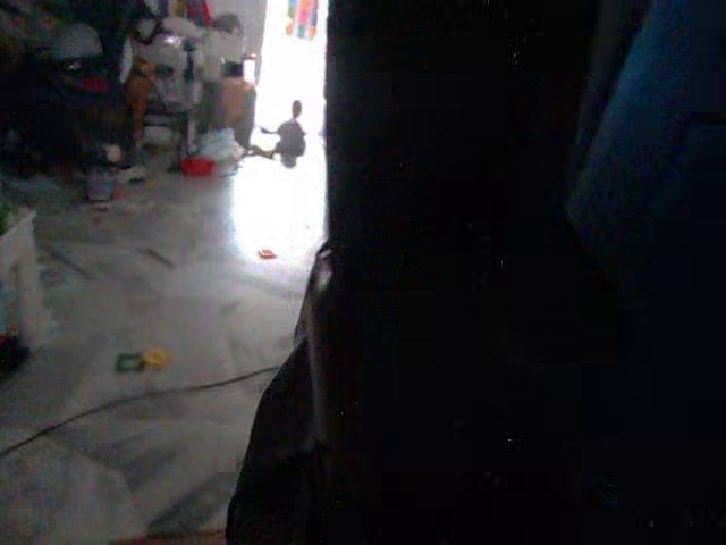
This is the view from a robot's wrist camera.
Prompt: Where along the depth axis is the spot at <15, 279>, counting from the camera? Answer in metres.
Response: It's roughly 1.111 m from the lens.

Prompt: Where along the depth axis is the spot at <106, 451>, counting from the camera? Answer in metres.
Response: It's roughly 1.005 m from the lens.

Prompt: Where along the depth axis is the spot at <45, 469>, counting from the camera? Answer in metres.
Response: It's roughly 0.942 m from the lens.

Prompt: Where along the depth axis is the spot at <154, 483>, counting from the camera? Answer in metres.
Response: It's roughly 0.963 m from the lens.

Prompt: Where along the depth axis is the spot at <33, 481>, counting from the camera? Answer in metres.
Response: It's roughly 0.917 m from the lens.

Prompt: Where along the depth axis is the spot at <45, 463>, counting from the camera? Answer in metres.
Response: It's roughly 0.954 m from the lens.

